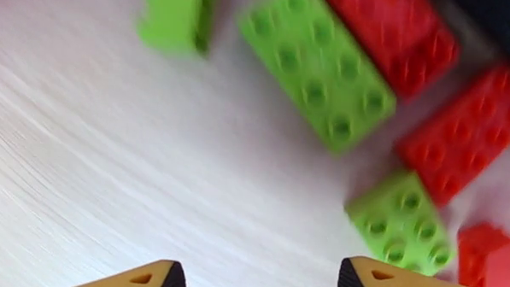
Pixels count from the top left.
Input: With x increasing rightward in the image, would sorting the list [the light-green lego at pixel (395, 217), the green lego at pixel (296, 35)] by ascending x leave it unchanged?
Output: no
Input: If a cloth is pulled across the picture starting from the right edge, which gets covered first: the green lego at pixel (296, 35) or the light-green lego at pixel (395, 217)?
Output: the light-green lego
